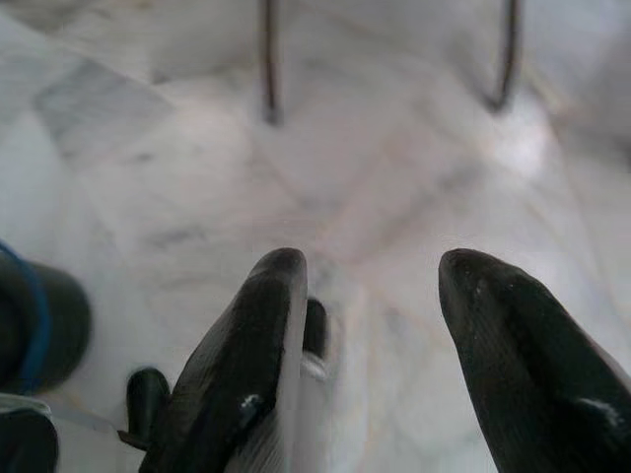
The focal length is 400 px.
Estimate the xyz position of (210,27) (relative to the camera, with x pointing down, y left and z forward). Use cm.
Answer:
(-42.6, 21.1, 81.9)

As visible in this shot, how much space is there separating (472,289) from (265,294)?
0.042 metres

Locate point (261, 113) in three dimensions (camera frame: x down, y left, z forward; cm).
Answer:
(-23.3, 10.0, 78.1)

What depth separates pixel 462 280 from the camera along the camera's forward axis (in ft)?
0.277

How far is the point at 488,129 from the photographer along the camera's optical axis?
2.300 feet

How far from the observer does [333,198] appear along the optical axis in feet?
2.278

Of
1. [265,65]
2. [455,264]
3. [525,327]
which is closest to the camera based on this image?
[525,327]

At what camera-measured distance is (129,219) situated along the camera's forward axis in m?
0.753

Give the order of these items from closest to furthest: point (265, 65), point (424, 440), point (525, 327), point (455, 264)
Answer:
point (525, 327) → point (455, 264) → point (424, 440) → point (265, 65)

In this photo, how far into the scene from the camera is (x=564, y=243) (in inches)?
25.42

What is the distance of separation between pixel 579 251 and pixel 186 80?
790mm

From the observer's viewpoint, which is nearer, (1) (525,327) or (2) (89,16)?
(1) (525,327)

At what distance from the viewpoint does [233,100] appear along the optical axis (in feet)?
2.603

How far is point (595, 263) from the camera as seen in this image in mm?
636

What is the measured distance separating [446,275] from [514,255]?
62.5cm

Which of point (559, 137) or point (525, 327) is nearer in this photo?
point (525, 327)

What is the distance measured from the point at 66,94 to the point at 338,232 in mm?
636

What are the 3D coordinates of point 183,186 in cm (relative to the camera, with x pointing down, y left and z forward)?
(-8.7, 24.6, 75.9)

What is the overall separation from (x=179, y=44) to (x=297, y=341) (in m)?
0.888

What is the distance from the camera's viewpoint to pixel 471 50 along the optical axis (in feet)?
2.514

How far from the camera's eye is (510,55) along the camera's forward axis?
2.202 ft

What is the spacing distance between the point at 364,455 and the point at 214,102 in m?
0.689
